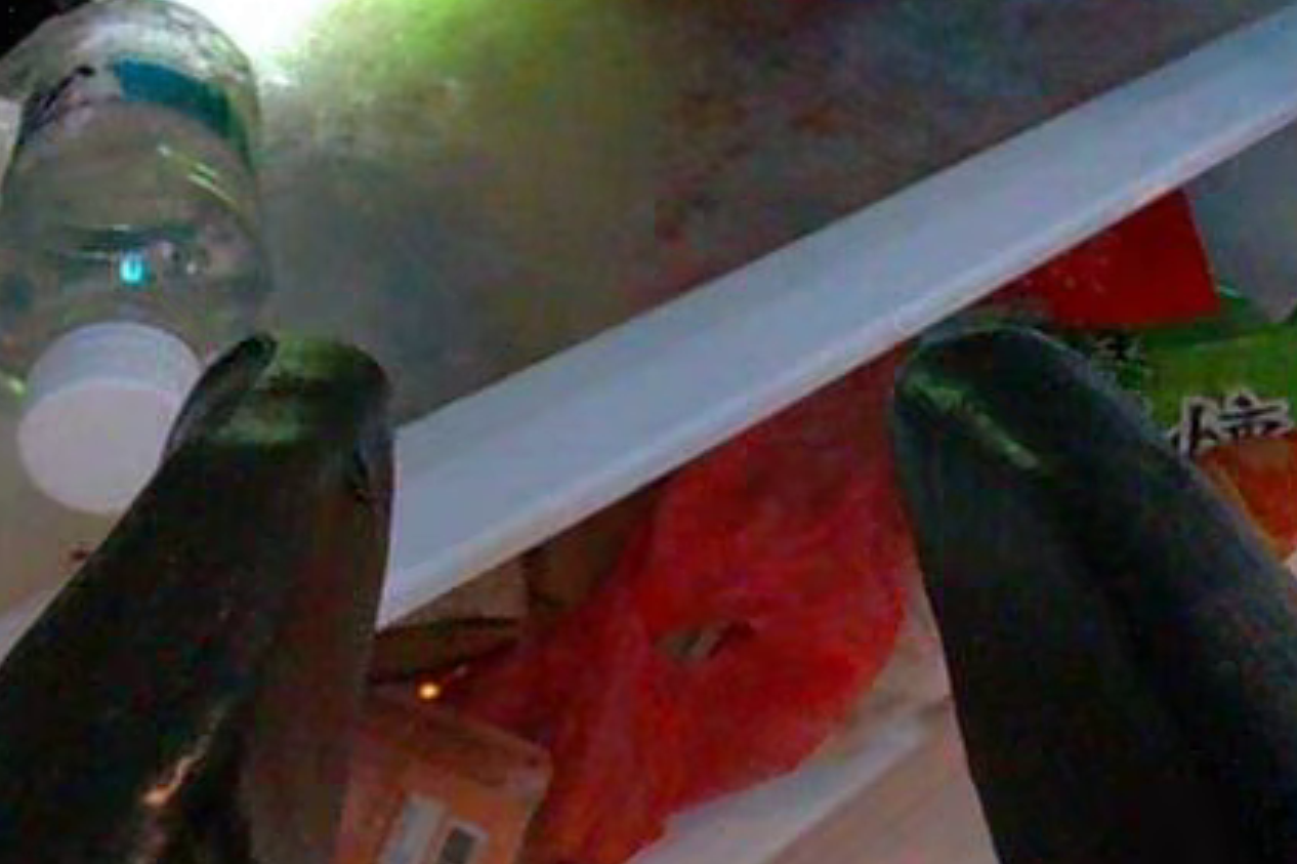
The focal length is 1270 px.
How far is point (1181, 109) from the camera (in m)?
0.340
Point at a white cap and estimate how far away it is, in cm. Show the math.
Position in the image: (109, 385)
Endpoints: (57, 498), (137, 325)
Apparent span = √((137 − 57)² + (498 − 325)²) = 191 px
Real span ≈ 3.1 cm
Depth = focal length × real span / apparent span = 1270 × 3.1 / 191 = 20.6 cm
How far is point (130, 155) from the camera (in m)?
0.241
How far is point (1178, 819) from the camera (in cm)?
6.3
